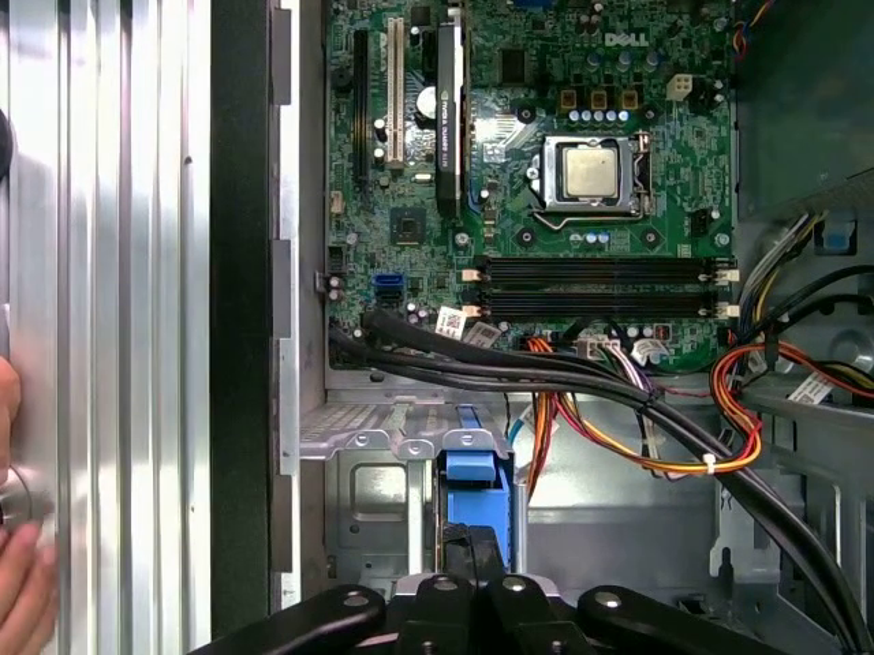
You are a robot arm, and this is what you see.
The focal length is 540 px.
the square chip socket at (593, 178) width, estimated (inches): 2.0
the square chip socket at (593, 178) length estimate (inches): 2.9
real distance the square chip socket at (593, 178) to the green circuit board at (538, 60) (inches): 3.2
